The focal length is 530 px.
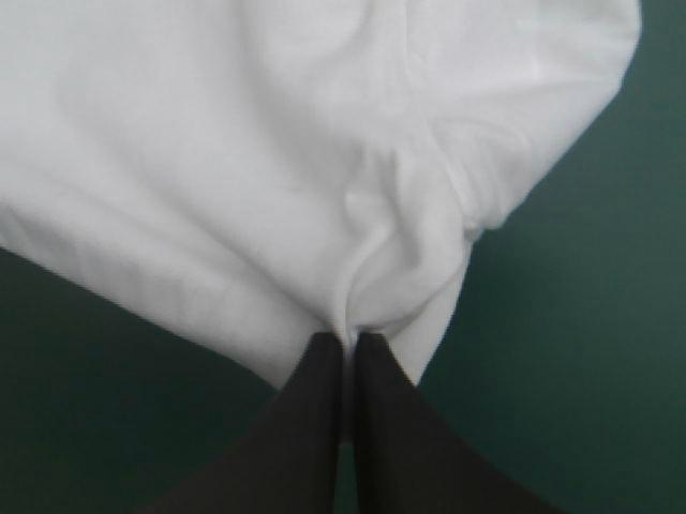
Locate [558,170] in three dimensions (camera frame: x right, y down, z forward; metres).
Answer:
(0.074, -0.021, 0.183)

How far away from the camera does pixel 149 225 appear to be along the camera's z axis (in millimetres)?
166

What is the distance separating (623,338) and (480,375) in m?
0.049

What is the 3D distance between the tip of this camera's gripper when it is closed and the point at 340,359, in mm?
18

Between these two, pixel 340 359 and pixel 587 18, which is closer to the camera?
pixel 340 359

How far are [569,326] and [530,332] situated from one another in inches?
0.52

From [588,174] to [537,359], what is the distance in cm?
6.7

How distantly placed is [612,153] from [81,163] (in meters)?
0.174

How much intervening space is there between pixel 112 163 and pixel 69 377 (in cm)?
9.7

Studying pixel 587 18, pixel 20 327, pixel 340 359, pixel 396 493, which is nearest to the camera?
pixel 396 493

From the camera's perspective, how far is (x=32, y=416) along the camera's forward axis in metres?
0.216

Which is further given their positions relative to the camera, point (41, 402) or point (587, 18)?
point (41, 402)

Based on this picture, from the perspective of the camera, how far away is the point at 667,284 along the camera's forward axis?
0.179 meters

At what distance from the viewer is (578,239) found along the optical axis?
0.600 feet

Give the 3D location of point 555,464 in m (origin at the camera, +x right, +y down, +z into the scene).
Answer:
(0.076, 0.082, 0.189)

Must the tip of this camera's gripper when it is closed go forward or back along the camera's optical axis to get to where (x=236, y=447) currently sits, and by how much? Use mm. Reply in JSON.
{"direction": "back", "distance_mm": 48}

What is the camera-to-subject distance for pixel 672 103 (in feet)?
0.577

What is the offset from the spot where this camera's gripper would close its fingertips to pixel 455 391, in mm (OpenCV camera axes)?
(40, 26, 71)

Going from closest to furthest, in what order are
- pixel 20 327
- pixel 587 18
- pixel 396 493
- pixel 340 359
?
1. pixel 396 493
2. pixel 340 359
3. pixel 587 18
4. pixel 20 327

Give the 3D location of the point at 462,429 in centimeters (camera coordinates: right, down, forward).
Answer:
(4.4, 7.2, 19.4)

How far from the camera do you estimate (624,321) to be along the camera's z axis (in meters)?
0.182

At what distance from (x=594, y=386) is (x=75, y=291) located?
0.194 metres

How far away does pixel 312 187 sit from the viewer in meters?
0.158

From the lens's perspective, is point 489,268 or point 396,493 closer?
point 396,493

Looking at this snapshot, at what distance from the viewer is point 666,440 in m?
0.182

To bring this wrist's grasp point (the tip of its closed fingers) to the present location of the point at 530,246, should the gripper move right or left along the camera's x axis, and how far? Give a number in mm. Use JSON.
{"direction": "right", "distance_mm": 64}

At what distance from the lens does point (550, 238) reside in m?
0.184
